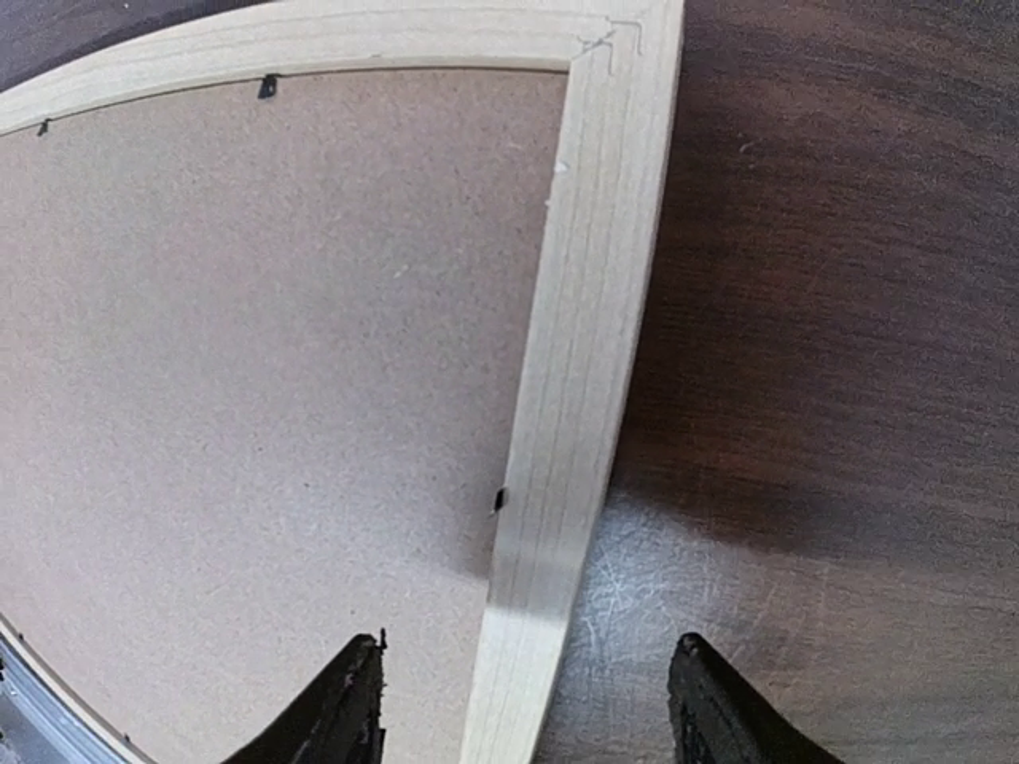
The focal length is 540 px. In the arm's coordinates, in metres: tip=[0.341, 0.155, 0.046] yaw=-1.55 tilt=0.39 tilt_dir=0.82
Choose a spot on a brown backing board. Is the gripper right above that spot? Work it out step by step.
Brown backing board: at (266, 309)
Spot straight below the gripper: (555, 606)
Offset right in the image ≈ -0.078 m
Offset up in the image ≈ 0.068 m
Image right, in the arm's axes = (cos(yaw), sin(yaw)) = (cos(-1.55), sin(-1.55)) = (0.021, -1.000)
Image up, in the arm's axes = (-sin(yaw), cos(yaw)) = (1.000, 0.021)
Move = offset right × image right + offset up × image up = -0.078 × (0.021, -1.000) + 0.068 × (1.000, 0.021) = (0.066, 0.079) m
Goal = tip + move = (0.341, 0.155) + (0.066, 0.079) = (0.407, 0.234) m
Length of the move = √(0.066² + 0.079²) = 0.103 m
Lined up (within 0.02 m)? 0.103 ≥ 0.02, so no
